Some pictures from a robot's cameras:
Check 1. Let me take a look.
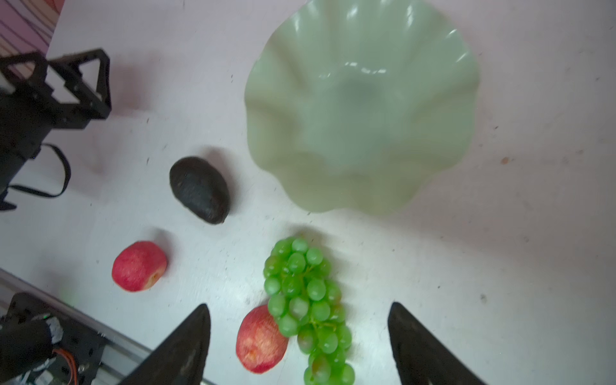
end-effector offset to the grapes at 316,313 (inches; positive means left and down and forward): -0.7, +4.1, +2.9
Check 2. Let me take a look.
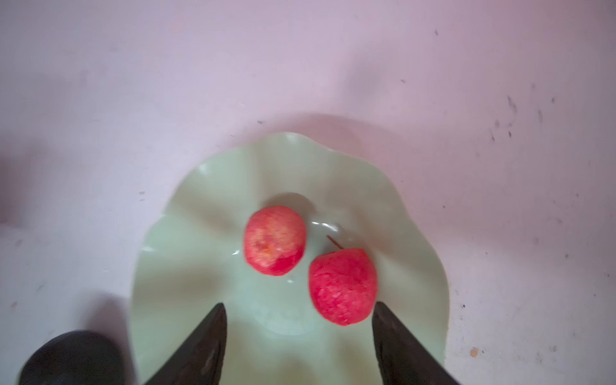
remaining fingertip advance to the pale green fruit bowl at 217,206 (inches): 4.1
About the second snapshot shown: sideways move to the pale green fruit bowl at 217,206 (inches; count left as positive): +2.8
